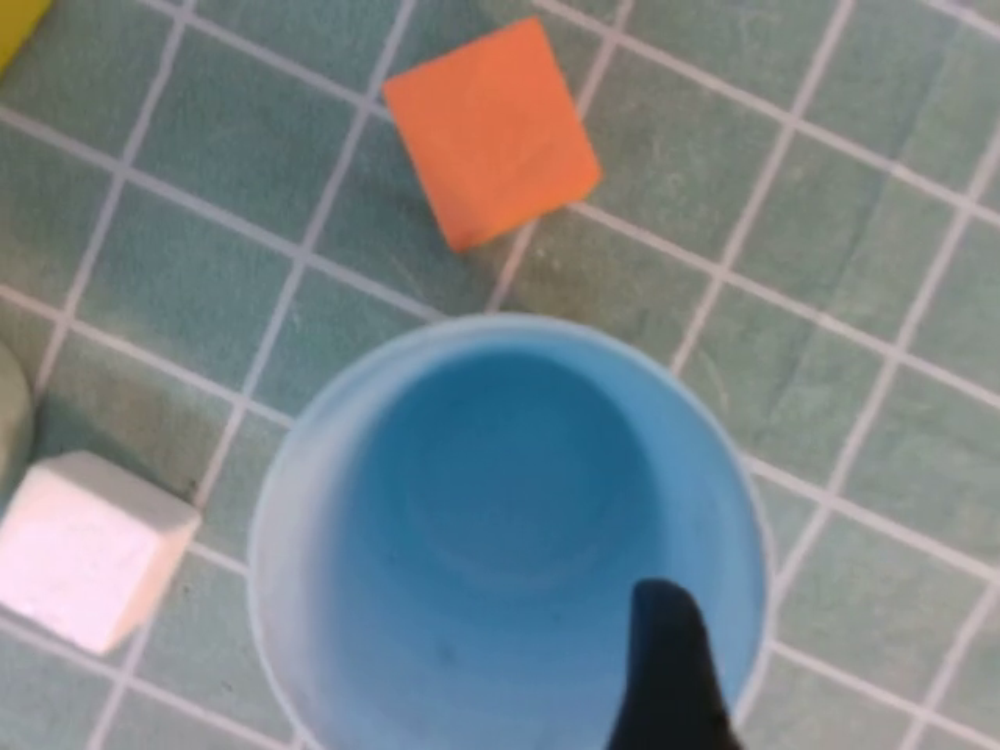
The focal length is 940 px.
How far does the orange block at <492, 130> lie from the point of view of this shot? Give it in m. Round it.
0.19 metres

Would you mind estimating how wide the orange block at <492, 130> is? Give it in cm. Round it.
4 centimetres

